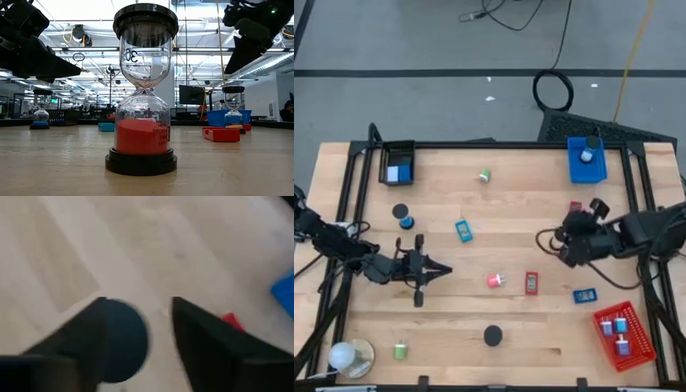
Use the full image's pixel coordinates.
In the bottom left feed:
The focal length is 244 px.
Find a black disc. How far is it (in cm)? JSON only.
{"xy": [125, 339], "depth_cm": 13.3}
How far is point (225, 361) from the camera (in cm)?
6.3
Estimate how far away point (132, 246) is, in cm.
27.5
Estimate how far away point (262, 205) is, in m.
0.34
